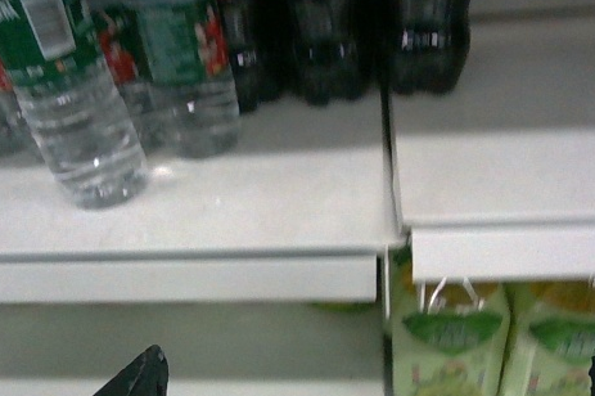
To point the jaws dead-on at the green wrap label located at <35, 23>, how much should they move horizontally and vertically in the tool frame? 6.8 inches left / 1.3 inches up.
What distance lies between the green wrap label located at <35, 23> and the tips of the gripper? 11.2 inches.
